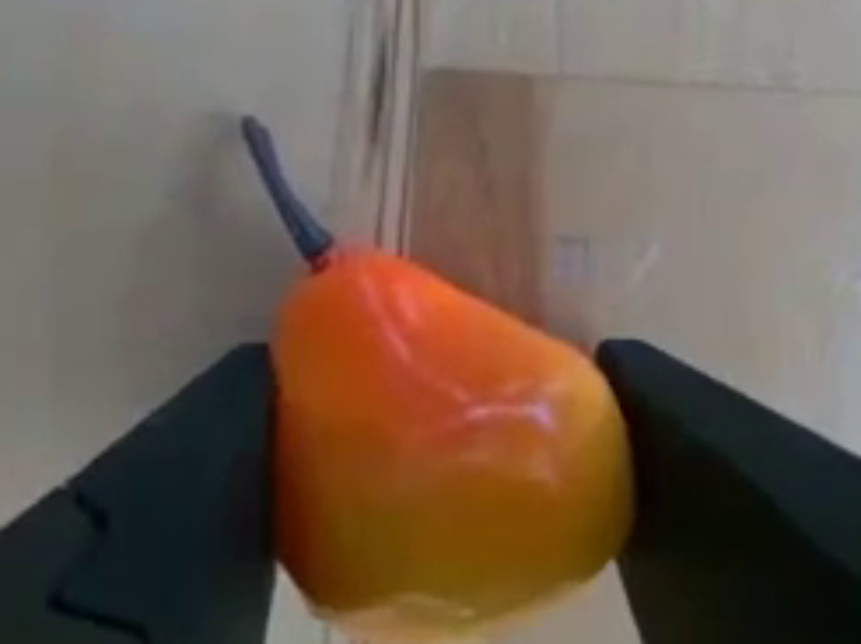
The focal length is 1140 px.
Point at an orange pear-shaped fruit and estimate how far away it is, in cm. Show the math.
Location: (439, 481)
Opposite edges: (278, 388), (592, 361)
Size in the image = √((592 - 278)² + (388 - 361)²) = 315 px
Real size ≈ 2.5 cm
Distance = focal length × real size / size in the image = 1140 × 2.5 / 315 = 9.0 cm
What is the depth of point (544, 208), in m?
0.107
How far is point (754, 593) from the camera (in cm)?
7.4
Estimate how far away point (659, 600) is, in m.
0.089
